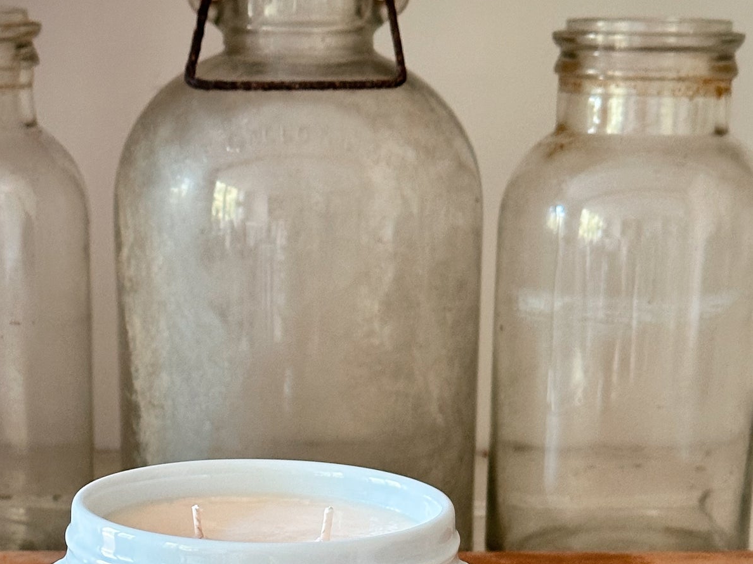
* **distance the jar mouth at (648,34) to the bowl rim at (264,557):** 0.488 meters
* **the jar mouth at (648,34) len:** 0.091 meters
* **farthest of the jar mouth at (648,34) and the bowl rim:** the jar mouth
